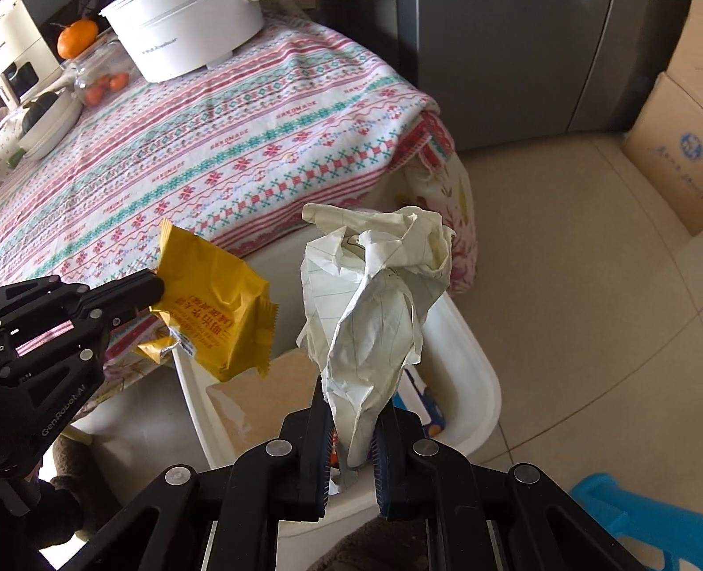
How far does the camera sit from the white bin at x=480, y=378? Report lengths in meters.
~0.205 meters.
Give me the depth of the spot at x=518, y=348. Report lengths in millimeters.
~422 millimeters.
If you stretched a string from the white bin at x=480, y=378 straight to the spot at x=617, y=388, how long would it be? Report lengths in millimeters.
~411 millimeters.
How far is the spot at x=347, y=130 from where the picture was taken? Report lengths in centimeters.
~22.2 centimeters.
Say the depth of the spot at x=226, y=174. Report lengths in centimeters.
~23.8 centimeters.
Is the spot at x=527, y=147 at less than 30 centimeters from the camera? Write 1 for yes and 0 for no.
0
